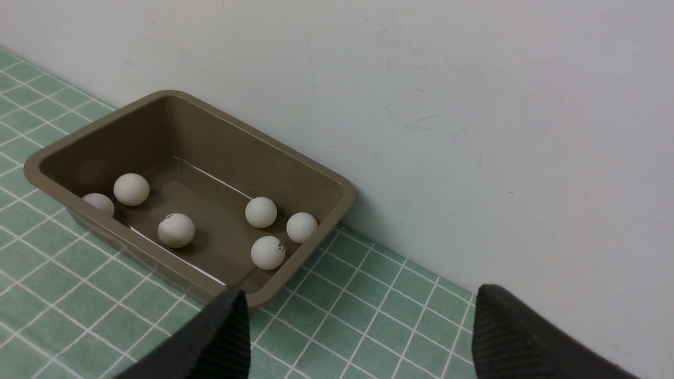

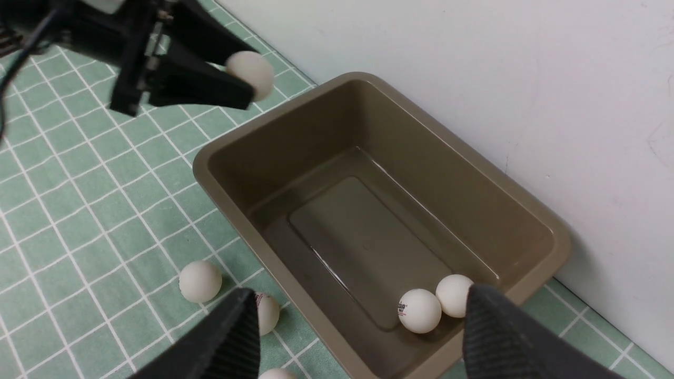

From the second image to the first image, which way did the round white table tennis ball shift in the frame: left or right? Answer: left
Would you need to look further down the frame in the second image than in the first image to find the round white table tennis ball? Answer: yes
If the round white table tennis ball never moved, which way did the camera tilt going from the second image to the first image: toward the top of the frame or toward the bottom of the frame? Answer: toward the bottom of the frame
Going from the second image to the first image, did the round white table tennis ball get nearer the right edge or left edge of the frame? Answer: left edge
